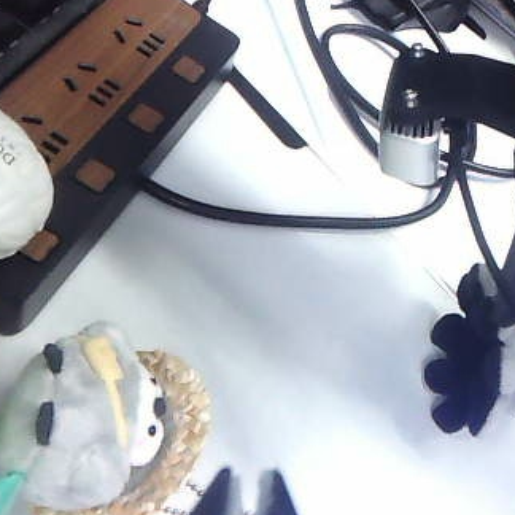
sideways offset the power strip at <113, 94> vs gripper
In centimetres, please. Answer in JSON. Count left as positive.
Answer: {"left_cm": 9.3}
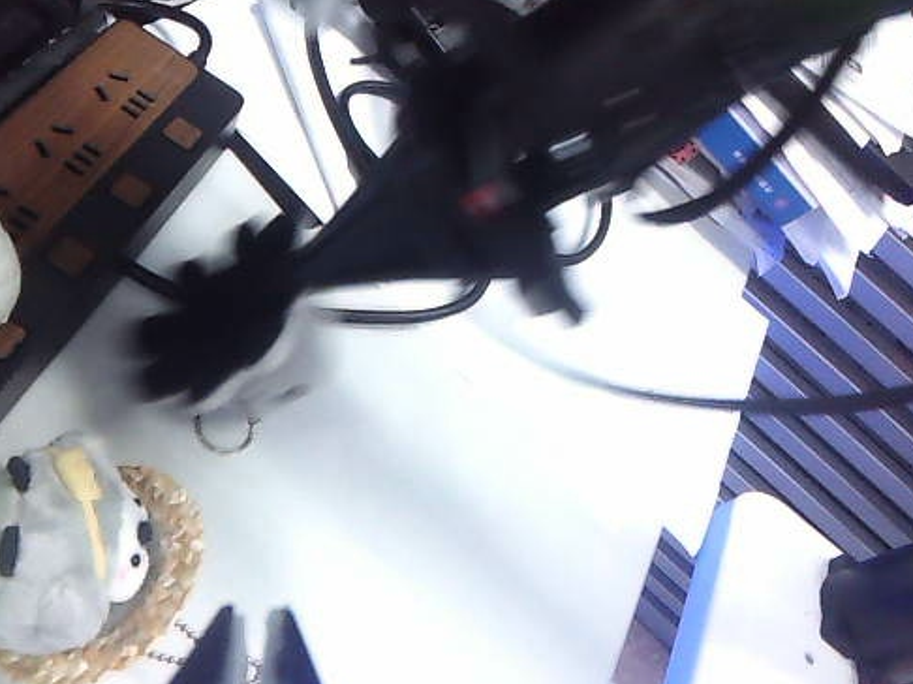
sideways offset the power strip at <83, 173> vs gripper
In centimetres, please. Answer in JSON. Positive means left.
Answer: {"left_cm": 9.6}
